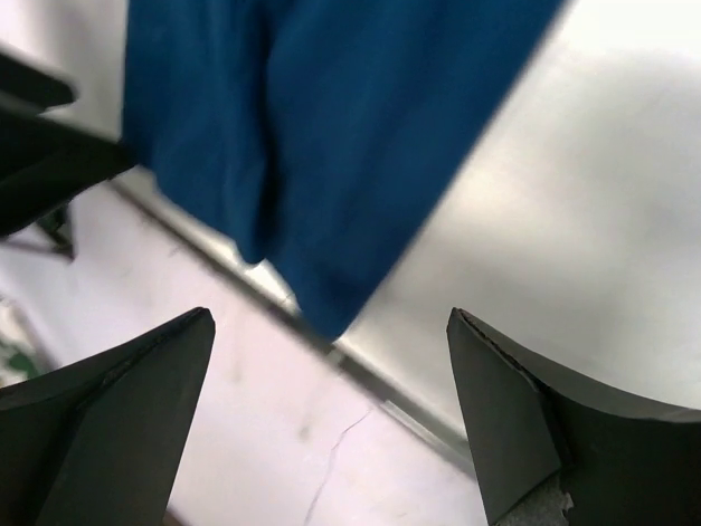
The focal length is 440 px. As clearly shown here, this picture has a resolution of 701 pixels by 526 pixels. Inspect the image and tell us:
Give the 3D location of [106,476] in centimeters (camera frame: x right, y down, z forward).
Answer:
(-4.7, 4.1, 8.3)

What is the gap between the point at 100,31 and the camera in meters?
0.245

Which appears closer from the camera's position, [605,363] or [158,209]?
[605,363]

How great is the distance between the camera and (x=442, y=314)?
194 millimetres

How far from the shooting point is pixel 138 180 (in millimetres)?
286

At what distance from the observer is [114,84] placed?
25.8 cm

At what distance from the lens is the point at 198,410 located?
0.388 m

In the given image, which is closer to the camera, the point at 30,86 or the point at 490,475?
the point at 490,475

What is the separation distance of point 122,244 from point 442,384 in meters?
0.260

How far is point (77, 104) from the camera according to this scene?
289mm

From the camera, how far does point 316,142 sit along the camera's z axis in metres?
0.182

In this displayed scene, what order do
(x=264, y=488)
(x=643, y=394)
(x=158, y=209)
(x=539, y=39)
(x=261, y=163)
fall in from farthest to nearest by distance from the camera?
1. (x=264, y=488)
2. (x=158, y=209)
3. (x=261, y=163)
4. (x=643, y=394)
5. (x=539, y=39)

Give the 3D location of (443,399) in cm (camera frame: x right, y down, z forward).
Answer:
(4.6, 6.7, 21.5)

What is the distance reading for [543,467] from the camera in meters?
0.077

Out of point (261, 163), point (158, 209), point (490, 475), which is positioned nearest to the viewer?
point (490, 475)

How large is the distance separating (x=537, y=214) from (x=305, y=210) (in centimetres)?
9.9

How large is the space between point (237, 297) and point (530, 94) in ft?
0.659

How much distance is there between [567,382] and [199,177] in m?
0.191

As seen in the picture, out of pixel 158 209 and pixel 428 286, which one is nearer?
pixel 428 286

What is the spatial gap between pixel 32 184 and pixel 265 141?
11.2 cm

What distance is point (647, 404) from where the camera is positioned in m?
0.071

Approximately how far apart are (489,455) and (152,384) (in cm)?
8.3

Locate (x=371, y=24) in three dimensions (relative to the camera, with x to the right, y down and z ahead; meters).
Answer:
(0.007, -0.082, 0.150)
